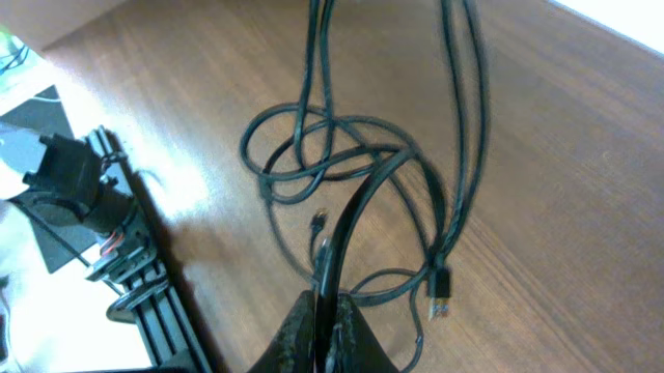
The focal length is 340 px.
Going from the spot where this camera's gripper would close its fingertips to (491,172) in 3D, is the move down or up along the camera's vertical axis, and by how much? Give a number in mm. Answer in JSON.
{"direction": "up", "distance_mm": 53}

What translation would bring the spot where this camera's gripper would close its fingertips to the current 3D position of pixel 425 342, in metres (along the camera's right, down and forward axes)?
(0.108, 0.139, 0.277)

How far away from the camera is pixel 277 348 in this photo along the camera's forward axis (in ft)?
0.20

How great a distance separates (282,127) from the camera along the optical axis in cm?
54.2

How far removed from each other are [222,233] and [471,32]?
1.690ft

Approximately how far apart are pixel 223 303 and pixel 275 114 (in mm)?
300

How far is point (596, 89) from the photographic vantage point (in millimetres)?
481

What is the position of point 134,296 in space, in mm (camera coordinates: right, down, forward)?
(-245, 140, 421)

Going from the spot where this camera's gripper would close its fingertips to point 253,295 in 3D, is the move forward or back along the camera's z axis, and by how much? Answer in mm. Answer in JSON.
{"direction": "forward", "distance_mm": 333}

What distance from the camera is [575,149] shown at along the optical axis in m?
0.45

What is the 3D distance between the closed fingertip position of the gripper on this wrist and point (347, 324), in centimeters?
2.4

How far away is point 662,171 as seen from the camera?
415 mm

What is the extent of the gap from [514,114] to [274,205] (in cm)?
37.0

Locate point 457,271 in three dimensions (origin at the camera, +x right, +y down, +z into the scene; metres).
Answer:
(0.152, 0.103, 0.400)

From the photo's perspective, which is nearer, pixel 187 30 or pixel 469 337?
pixel 469 337

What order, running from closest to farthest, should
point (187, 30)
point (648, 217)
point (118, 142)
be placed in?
point (648, 217) < point (118, 142) < point (187, 30)

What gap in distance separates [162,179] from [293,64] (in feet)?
0.97

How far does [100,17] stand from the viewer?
77.6 centimetres

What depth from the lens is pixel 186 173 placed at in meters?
0.53

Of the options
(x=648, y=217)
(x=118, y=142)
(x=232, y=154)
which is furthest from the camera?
(x=118, y=142)

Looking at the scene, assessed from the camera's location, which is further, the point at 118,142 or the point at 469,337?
the point at 118,142

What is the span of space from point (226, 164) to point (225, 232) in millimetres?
114

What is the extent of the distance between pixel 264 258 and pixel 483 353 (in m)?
0.28

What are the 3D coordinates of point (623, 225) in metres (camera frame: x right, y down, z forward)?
(0.346, 0.046, 0.393)

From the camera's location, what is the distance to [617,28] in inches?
20.42

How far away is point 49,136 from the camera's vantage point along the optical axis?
1.176 ft

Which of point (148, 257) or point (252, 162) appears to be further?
point (252, 162)
